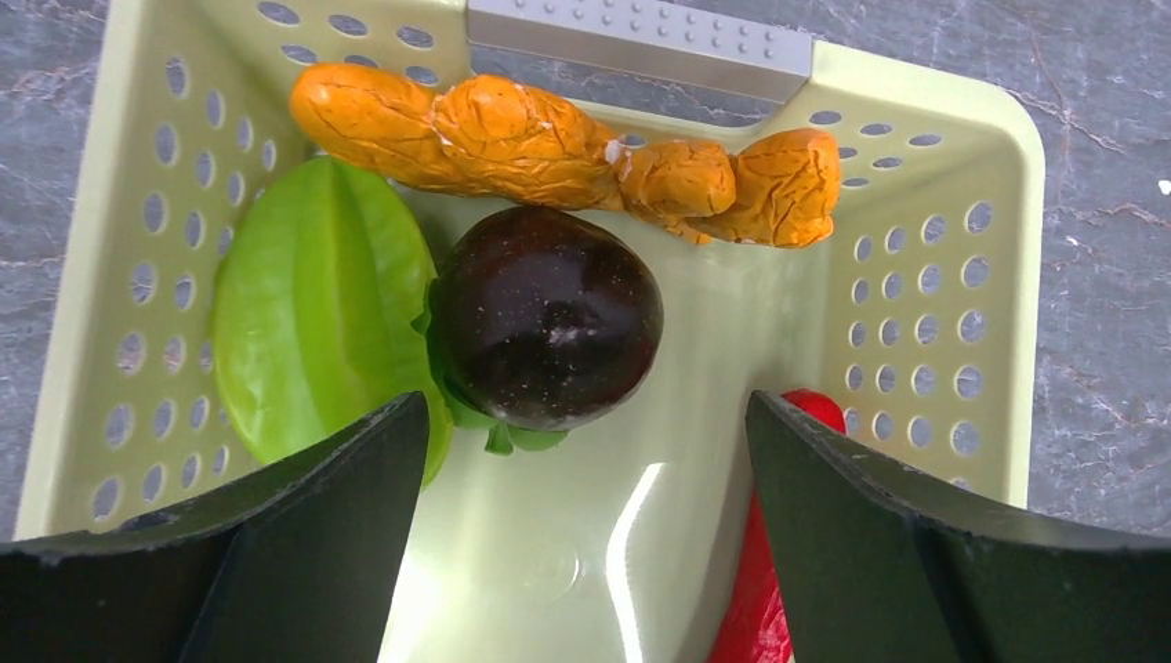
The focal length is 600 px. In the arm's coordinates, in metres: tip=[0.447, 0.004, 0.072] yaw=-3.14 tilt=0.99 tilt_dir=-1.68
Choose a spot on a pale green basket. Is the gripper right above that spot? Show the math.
Pale green basket: at (97, 276)
Spot straight below the gripper: (585, 407)
Error right in the image: about -0.096 m
Error up in the image: about 0.025 m
Image right, in the arm's axes = (cos(yaw), sin(yaw)) = (cos(-3.14), sin(-3.14)) = (-1.000, -0.002)
Image up, in the arm's axes = (-sin(yaw), cos(yaw)) = (0.002, -1.000)
Move = error right * image right + error up * image up = -0.096 * (-1.000, -0.002) + 0.025 * (0.002, -1.000) = (0.096, -0.025) m
New position = tip + move = (0.447, 0.004) + (0.096, -0.025) = (0.543, -0.021) m
Distance to move = sqrt(0.096^2 + (-0.025)^2) = 0.099 m
Lined up (within 0.02 m)? 0.099 >= 0.02, so no
